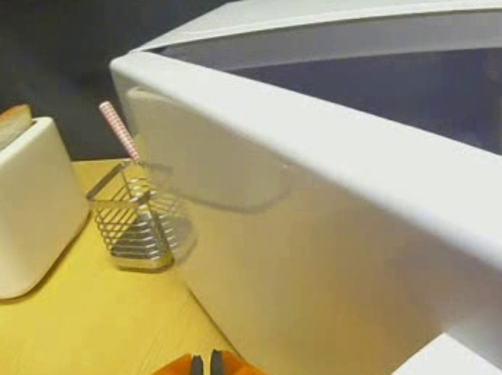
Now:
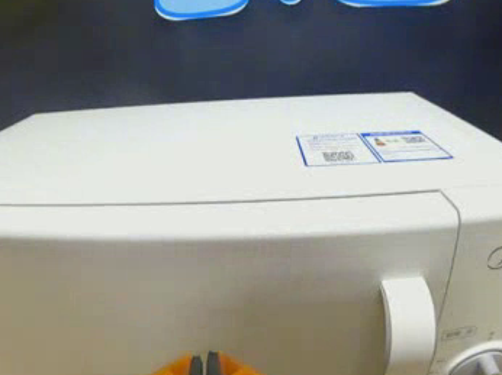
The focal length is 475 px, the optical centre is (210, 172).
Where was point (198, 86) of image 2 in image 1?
out of view
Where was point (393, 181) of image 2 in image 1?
out of view
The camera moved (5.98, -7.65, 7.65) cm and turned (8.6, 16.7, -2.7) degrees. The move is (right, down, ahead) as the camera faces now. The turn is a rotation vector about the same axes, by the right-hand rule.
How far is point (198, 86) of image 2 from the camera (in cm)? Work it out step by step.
Match in image 1: out of view, so can't triangulate
Depth: about 56.1 cm
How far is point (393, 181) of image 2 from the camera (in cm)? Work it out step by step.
Match in image 1: out of view, so can't triangulate
Depth: about 20.7 cm
